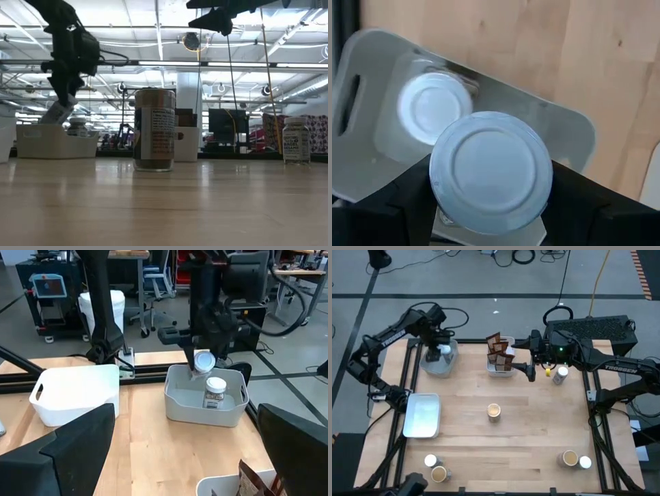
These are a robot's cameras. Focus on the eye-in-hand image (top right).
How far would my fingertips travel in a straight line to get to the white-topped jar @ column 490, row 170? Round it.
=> 3 centimetres
